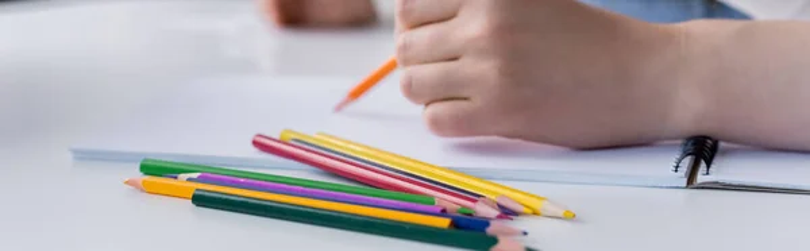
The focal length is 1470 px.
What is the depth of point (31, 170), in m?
0.782
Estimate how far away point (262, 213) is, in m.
0.685
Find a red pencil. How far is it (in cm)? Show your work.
Location: (366, 174)
Edges: (253, 139), (506, 217)
Apparent span = sqrt((506 - 253)^2 + (217 - 139)^2) = 265 px
Real span ≈ 13.6 cm
Distance from the camera = focal length * real span / apparent span = 1470 * 13.6 / 265 = 75.4 cm
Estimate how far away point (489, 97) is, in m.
0.793
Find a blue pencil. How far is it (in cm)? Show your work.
Location: (454, 217)
Edges: (170, 174), (527, 234)
Apparent span = sqrt((527 - 170)^2 + (234 - 174)^2) = 362 px
Real span ≈ 15.7 cm
Distance from the camera = focal length * real span / apparent span = 1470 * 15.7 / 362 = 63.8 cm
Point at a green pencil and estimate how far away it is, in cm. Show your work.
Location: (303, 182)
Edges: (141, 163), (473, 212)
Apparent span = sqrt((473 - 141)^2 + (212 - 163)^2) = 336 px
Real span ≈ 17.1 cm
Distance from the camera = focal length * real span / apparent span = 1470 * 17.1 / 336 = 74.8 cm
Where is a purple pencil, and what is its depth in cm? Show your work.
Location: (307, 192)
Edges: (177, 176), (442, 211)
Apparent span = sqrt((442 - 177)^2 + (211 - 176)^2) = 267 px
Real span ≈ 12.5 cm
Distance from the camera = focal length * real span / apparent span = 1470 * 12.5 / 267 = 68.8 cm
